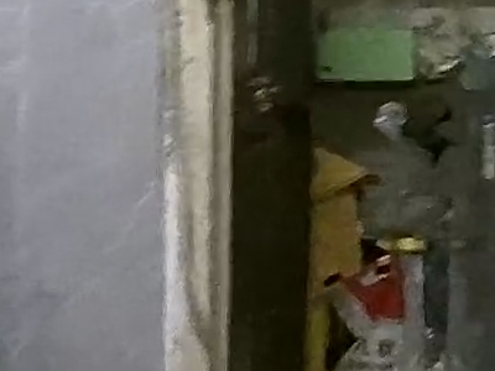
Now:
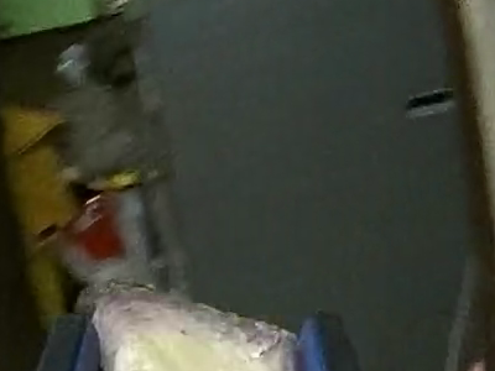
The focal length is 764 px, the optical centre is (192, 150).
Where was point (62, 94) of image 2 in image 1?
[369, 148]
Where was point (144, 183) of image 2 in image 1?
[436, 251]
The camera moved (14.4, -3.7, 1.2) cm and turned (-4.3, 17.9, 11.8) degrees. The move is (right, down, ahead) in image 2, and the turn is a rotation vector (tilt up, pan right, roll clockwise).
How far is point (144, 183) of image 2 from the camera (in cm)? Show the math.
In image 1: (436, 251)
Lens distortion: too large to triangulate
Depth by eye ≈ 172.8 cm
